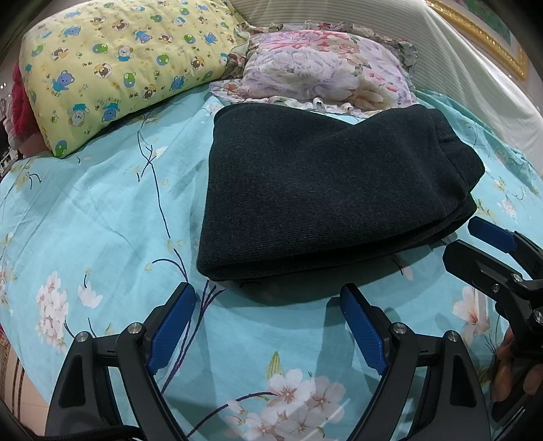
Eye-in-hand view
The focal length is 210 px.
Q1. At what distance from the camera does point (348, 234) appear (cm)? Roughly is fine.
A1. 9 centimetres

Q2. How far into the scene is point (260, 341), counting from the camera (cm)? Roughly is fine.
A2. 10 centimetres

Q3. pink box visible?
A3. no

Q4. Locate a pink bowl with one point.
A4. I'd need a view that shows the pink bowl, and this one doesn't.

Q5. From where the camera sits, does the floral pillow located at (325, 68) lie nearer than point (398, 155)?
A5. no

